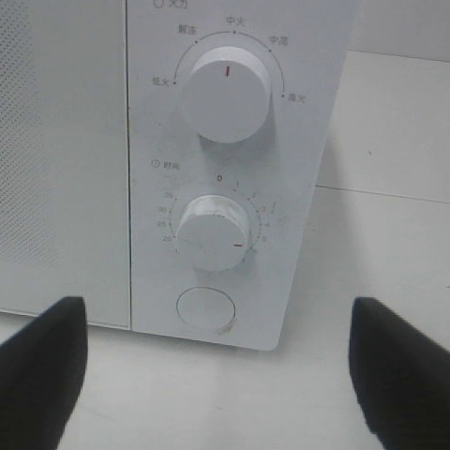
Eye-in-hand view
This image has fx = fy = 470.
Q1. teleop check: sideways distance from claw to the microwave located at (x=121, y=152) in inches? Roughly is fine. Answer in JSON. Count right as positive.
A1. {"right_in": -2}

Q2. If the hand keeps moving straight where it points, how far until the fingertips are level with the microwave located at (x=121, y=152) in inches? Roughly is fine. Answer in JSON.
A2. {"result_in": 5}

Q3. What is the forward (approach-axis) distance from the jaw tips to the round dial located at (x=227, y=91) in inches? Roughly is fine. Answer in JSON.
A3. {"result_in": 4}

Q4. Which horizontal and vertical shift centers the end effector on the round dial located at (x=227, y=91) in inches? Roughly is fine. Answer in JSON. Use signs: + is right and up.
A4. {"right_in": 0, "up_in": 2}

Q5. Looking at the wrist feed, should the fingers be moved up or down to point at the microwave located at (x=121, y=152)? Answer in JSON.
A5. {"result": "up"}

